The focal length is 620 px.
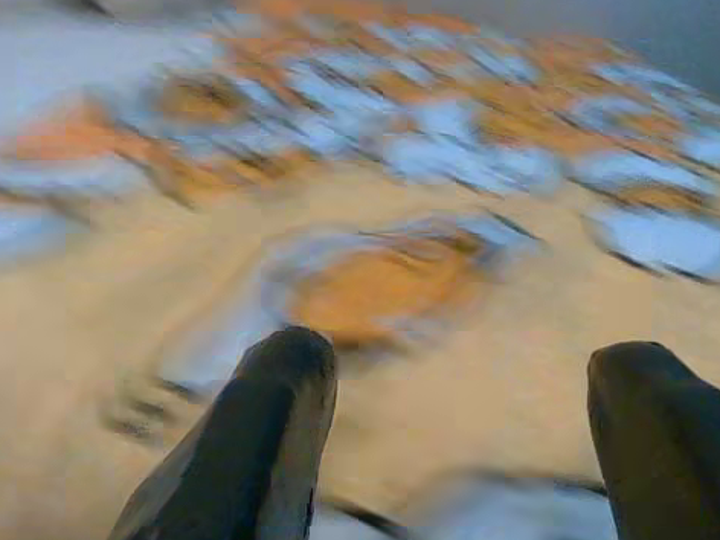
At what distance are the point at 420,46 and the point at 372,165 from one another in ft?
1.925

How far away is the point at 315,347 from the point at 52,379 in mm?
266

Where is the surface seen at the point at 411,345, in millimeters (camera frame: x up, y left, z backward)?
(-43, -29, -349)

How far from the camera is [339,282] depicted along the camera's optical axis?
0.394m

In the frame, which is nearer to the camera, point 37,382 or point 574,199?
point 37,382

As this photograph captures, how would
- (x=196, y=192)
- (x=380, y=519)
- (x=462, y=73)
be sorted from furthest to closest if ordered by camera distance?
(x=462, y=73), (x=196, y=192), (x=380, y=519)

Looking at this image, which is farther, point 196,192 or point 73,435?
point 196,192

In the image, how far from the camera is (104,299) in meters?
0.366

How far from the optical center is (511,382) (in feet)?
1.090

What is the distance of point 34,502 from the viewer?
287 millimetres

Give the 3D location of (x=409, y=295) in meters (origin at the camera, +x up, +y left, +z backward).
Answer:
(-0.016, -0.031, -0.386)

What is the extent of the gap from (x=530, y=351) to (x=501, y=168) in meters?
0.272

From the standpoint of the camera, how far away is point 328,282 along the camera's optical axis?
39.4 centimetres

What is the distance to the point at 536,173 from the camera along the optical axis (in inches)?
22.50

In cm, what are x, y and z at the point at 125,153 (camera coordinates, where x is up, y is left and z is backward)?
(10.1, 20.3, -56.5)

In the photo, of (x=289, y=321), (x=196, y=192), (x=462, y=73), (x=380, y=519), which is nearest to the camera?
(x=380, y=519)

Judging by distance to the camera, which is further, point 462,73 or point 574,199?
point 462,73

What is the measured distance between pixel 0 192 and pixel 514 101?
0.593m

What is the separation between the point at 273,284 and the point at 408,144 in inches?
11.46

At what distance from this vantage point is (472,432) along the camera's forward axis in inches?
12.22

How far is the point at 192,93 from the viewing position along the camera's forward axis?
71.2 cm

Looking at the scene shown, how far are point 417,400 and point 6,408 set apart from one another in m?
0.199

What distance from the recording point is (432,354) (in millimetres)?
345
